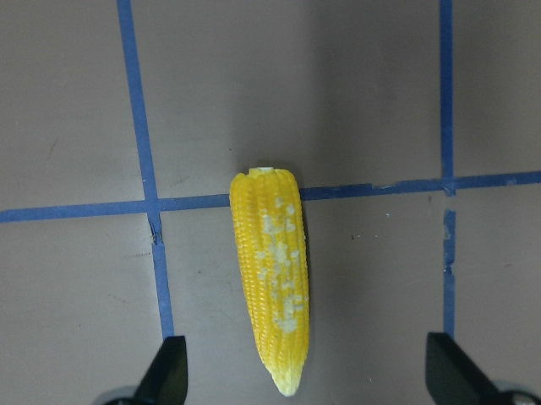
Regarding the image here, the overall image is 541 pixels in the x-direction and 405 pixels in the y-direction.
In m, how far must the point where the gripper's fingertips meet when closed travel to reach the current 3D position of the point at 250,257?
0.122

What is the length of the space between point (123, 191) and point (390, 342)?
0.257 metres

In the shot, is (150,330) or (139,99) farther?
(150,330)

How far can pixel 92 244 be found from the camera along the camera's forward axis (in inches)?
12.36

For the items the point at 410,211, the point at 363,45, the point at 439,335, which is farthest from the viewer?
the point at 410,211

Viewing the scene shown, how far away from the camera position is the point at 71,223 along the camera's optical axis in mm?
310

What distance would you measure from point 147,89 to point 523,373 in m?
0.403

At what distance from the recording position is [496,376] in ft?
1.148

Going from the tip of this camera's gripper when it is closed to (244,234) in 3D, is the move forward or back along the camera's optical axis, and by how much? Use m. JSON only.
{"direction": "forward", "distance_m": 0.115}

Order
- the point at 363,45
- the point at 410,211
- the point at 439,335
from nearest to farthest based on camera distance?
the point at 439,335 → the point at 363,45 → the point at 410,211

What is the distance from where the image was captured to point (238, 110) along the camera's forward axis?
0.985ft

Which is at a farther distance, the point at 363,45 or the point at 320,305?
the point at 320,305

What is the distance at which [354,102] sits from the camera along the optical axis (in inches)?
11.91

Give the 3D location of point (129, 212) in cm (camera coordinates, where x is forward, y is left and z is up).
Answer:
(31.1, 11.3, -0.6)

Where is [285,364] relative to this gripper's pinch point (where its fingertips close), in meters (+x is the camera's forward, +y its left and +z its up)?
(0.136, 0.003, -0.064)

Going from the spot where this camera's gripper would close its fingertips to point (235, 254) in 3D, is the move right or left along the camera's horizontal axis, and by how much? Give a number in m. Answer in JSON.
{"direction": "left", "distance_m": 0.043}

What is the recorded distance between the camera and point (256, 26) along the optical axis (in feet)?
0.951

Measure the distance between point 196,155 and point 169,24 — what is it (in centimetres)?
9.8

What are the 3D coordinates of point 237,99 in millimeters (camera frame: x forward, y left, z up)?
(299, 27, 79)

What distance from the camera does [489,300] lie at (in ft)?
1.105

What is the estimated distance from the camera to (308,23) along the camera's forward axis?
29.1 centimetres

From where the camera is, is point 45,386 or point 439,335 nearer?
point 439,335

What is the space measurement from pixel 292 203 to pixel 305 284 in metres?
0.064

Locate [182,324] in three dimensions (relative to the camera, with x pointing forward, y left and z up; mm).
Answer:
(330, 76, -101)

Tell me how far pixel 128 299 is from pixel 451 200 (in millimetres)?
277

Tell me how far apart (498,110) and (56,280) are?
379mm

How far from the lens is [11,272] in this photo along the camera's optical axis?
1.035 feet
